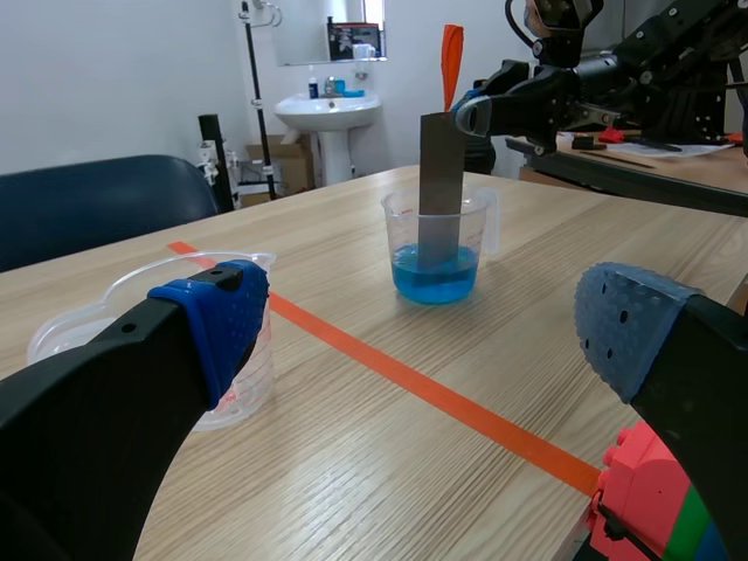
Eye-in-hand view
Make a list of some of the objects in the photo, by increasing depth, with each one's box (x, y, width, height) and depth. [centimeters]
red plastic toy block: [588, 423, 102, 138]; 19.4 cm
orange tape strip: [169, 242, 431, 255]; 24.0 cm
clear plastic measuring cup: [382, 187, 118, 117]; 38.9 cm
dark blue chair: [0, 155, 219, 117]; 63.6 cm
black tripod stand: [238, 1, 39, 199]; 180.8 cm
cardboard box: [238, 183, 33, 25]; 201.0 cm
white pedestal sink: [275, 94, 107, 92]; 212.5 cm
wall mirror: [271, 0, 116, 65]; 215.5 cm
cardboard box: [247, 134, 69, 62]; 223.3 cm

